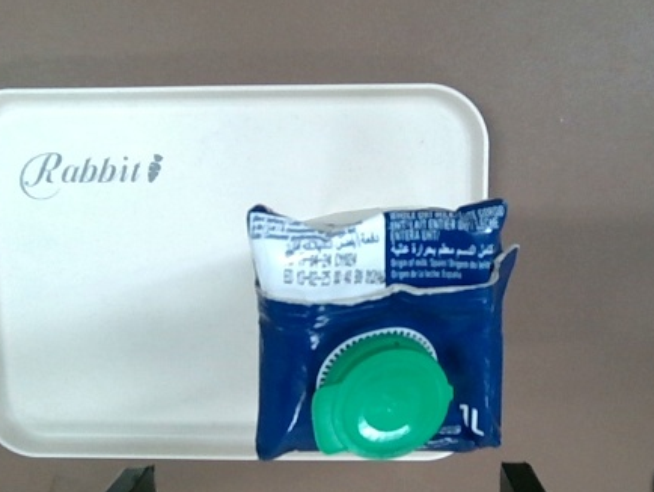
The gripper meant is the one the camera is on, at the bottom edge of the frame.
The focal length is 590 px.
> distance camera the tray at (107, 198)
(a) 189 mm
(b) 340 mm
(b)
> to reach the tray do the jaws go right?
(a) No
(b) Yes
(a)
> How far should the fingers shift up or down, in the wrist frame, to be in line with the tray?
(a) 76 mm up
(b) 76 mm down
(a)
